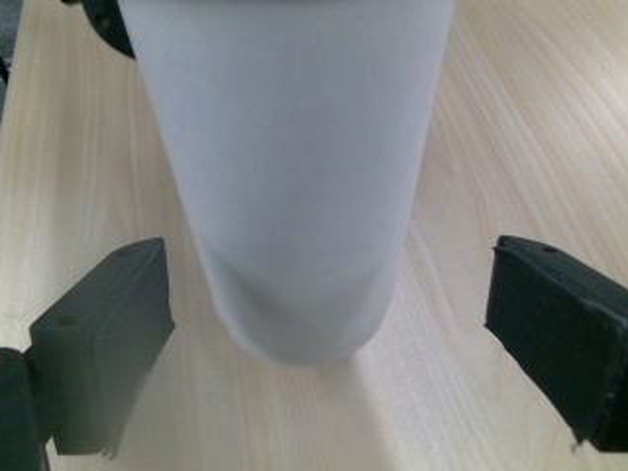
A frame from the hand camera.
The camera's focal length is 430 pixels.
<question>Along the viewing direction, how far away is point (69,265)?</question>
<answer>21.4 cm.</answer>
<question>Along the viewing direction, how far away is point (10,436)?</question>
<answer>4.6 cm.</answer>
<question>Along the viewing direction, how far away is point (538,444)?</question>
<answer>18.1 cm.</answer>
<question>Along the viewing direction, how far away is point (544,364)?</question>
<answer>8.2 cm.</answer>
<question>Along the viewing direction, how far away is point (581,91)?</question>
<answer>27.7 cm.</answer>
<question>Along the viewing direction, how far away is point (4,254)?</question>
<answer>21.7 cm.</answer>
